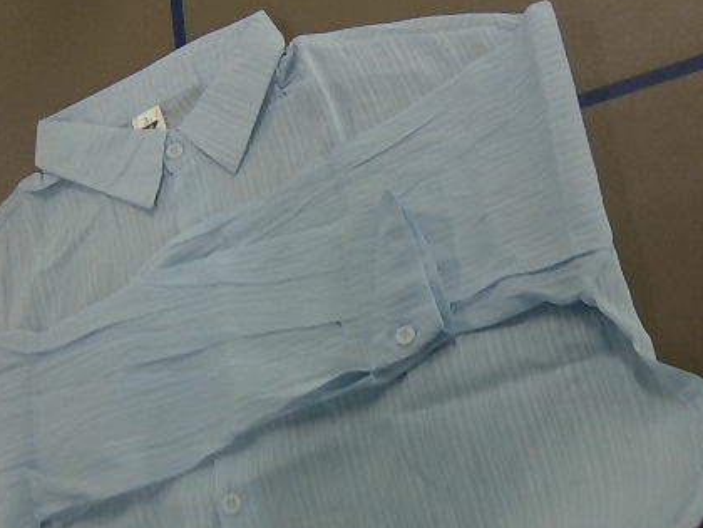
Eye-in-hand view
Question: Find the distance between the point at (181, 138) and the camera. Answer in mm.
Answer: Approx. 582 millimetres.

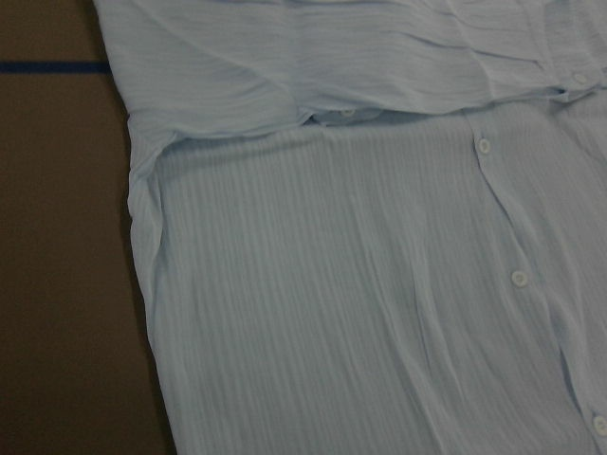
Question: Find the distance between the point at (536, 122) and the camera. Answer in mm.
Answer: Approx. 391 millimetres.

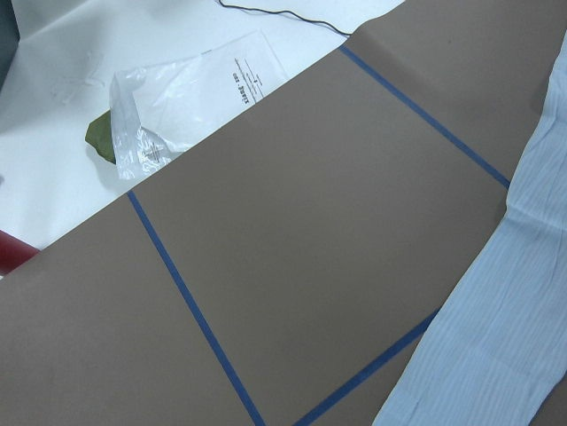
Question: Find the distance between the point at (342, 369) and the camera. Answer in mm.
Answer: Approx. 454 millimetres.

